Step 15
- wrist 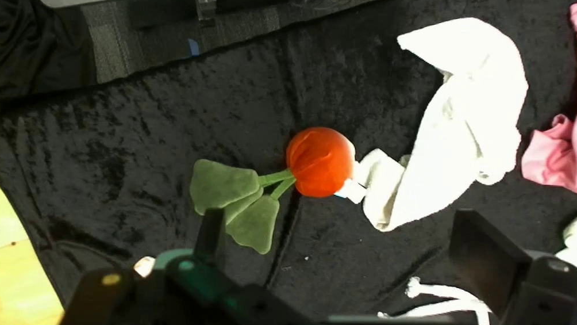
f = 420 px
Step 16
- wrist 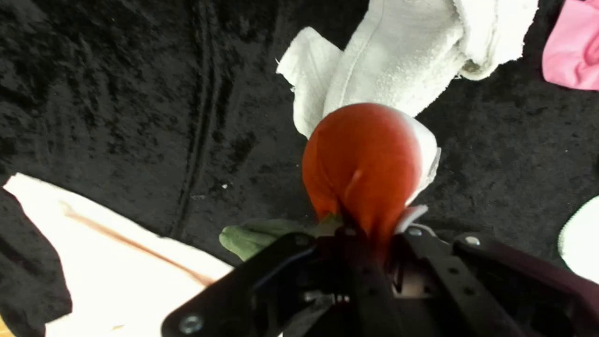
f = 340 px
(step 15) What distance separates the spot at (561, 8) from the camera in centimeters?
54.4 cm
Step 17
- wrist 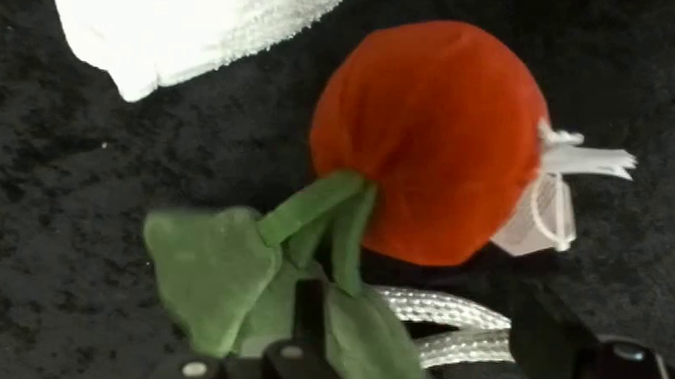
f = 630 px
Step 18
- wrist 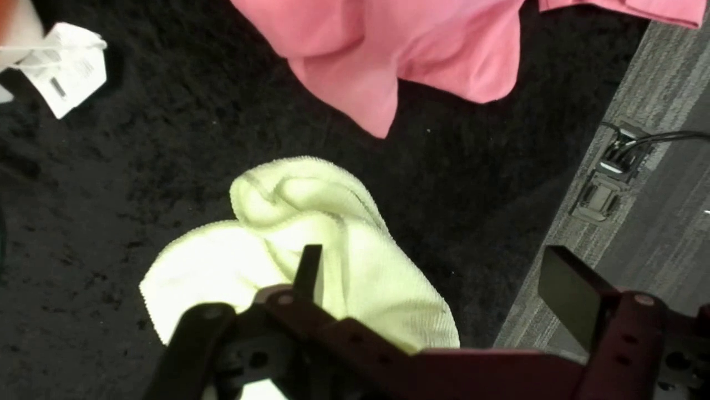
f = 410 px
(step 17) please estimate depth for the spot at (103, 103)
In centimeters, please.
25.6 cm
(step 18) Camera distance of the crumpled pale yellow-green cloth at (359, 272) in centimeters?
21.9 cm
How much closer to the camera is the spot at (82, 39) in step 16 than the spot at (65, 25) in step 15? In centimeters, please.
101.0 cm
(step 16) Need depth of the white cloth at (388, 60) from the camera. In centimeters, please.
26.4 cm
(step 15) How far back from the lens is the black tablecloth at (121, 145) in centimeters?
49.3 cm
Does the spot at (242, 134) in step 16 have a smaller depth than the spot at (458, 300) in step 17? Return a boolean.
false
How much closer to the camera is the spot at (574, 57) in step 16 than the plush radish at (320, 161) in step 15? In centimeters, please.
18.5 cm
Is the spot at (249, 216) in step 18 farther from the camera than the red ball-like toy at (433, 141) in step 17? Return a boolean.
true
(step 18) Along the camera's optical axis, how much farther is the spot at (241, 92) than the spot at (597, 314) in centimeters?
11.0 cm
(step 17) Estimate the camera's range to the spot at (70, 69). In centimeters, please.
25.2 cm
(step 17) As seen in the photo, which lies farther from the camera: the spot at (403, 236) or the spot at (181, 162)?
the spot at (181, 162)
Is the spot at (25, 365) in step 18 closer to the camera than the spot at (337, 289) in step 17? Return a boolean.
false
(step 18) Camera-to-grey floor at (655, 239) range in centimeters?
131.5 cm
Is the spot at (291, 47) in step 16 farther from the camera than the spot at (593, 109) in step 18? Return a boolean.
true
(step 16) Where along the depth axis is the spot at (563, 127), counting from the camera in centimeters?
31.8 cm
